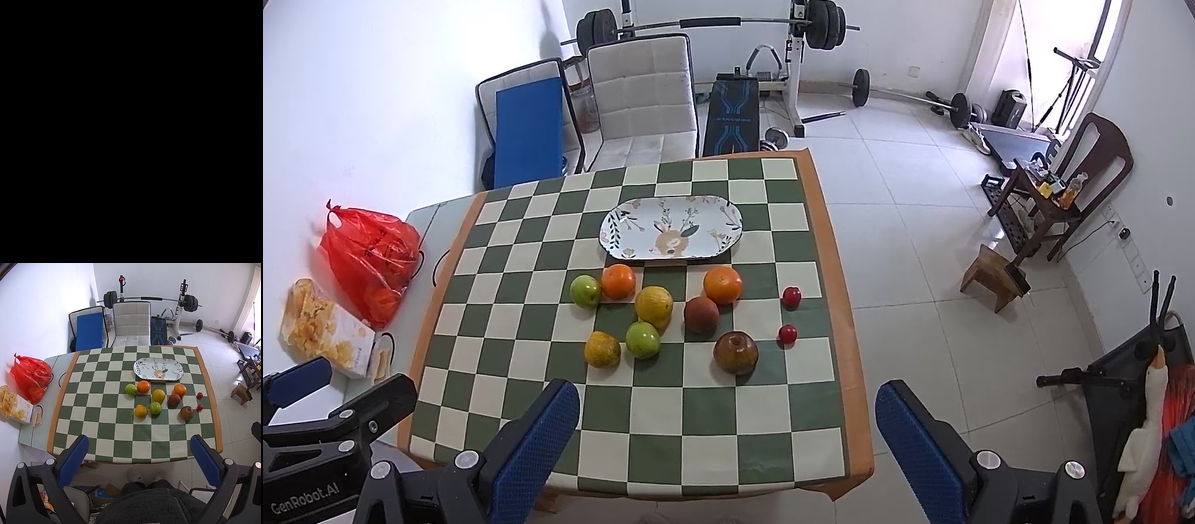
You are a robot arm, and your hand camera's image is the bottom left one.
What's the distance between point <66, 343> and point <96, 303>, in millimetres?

1277

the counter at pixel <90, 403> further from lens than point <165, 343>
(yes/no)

no

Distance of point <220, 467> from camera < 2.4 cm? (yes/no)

no

